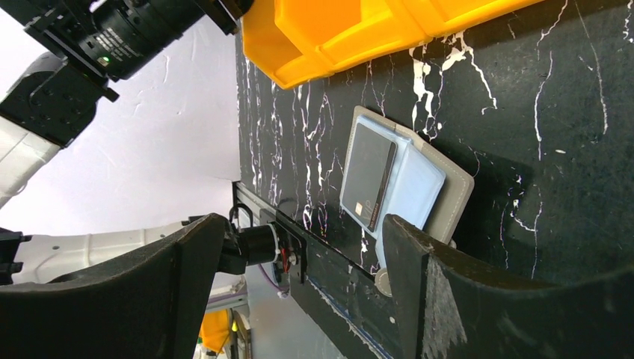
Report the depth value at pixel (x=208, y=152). 76.6 centimeters
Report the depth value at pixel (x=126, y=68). 29.8 centimeters
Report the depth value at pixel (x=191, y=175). 76.1 centimeters
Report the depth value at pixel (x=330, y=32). 26.8 centimeters
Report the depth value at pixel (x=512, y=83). 17.9 centimeters
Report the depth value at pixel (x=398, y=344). 29.3 centimeters
